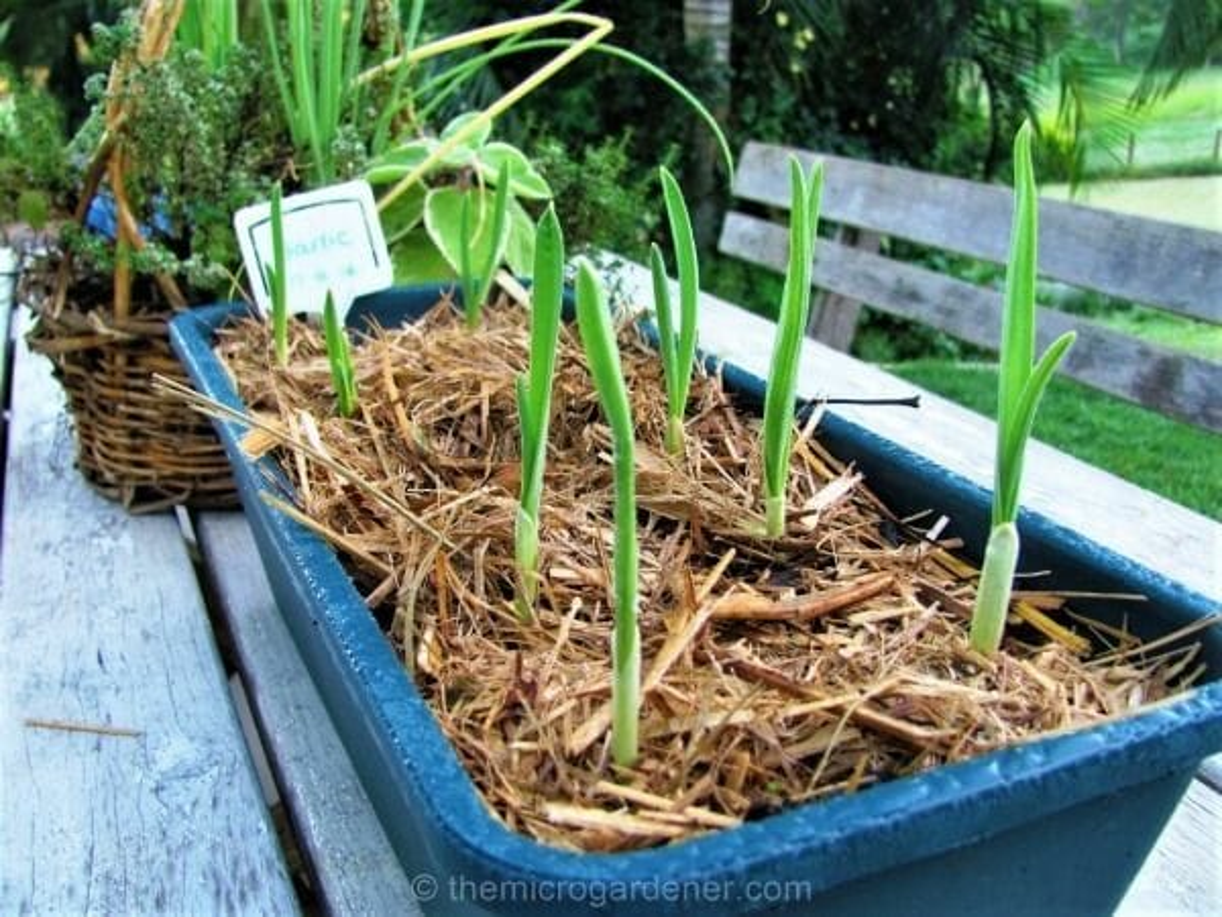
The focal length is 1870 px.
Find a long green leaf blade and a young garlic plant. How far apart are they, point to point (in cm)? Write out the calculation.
Long green leaf blade: pixel (626, 508), depth ≈ 52.1 cm
Young garlic plant: pixel (1013, 408), depth ≈ 57.0 cm
Gap across the image ≈ 12.2 cm
Depth gap = 57.0 - 52.1 = 4.9 cm
Distance = √(gap across the image² + depth gap²) = √(12.2² + 4.9²) = 13.1 cm
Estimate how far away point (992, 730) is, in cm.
54.4
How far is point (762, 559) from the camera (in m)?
0.658
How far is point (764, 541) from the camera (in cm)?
66.3
